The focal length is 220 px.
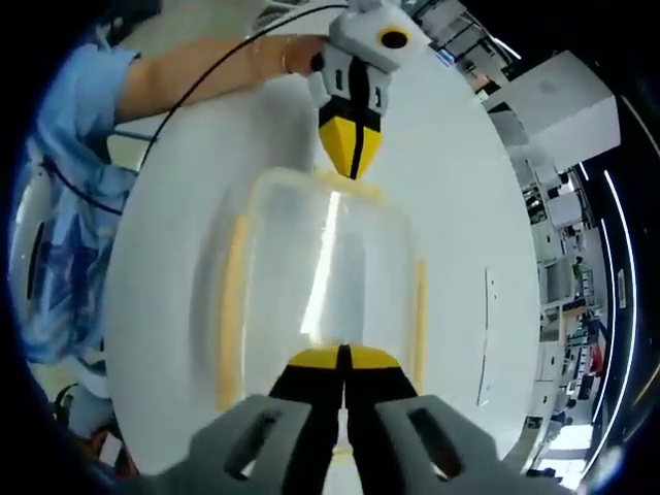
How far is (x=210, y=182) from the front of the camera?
0.179 meters

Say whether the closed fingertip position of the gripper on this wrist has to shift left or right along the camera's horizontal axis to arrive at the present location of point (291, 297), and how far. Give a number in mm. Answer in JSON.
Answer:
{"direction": "left", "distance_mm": 58}

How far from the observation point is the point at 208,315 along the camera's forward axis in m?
0.155

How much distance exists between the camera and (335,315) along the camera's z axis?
0.685 feet

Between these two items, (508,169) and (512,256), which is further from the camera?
(508,169)

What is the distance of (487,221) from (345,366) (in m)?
0.494

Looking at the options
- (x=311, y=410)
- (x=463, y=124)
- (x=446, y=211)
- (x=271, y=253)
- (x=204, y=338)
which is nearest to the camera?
(x=311, y=410)

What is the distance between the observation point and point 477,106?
83.1 cm

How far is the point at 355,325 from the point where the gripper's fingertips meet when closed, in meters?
0.091

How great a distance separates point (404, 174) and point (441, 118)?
0.341 meters

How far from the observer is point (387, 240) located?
26.1 cm

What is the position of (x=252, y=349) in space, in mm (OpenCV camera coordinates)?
(-79, 87, 165)

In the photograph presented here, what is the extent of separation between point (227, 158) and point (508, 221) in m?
0.719

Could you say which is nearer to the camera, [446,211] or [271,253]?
[271,253]

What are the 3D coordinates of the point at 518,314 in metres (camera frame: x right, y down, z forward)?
(0.495, 0.179, 0.441)

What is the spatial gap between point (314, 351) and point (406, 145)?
357 millimetres

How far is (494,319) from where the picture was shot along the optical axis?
35.9 cm

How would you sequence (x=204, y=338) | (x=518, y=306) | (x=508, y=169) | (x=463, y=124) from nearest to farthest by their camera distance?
(x=204, y=338)
(x=518, y=306)
(x=463, y=124)
(x=508, y=169)

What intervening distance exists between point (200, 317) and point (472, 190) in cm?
54.2

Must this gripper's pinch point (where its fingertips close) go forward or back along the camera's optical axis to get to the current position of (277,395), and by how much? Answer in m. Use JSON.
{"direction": "back", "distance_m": 0.065}

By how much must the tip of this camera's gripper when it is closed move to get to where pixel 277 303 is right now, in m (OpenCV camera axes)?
(-0.069, -0.007, 0.059)

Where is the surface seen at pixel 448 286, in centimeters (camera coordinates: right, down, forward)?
(16.1, 5.4, 30.0)

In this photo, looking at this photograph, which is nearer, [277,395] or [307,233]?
[277,395]

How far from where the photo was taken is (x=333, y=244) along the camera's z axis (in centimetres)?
22.6

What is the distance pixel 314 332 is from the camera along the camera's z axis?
0.195m

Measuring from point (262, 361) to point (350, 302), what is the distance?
0.106 m

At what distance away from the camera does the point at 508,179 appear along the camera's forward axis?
66.0cm
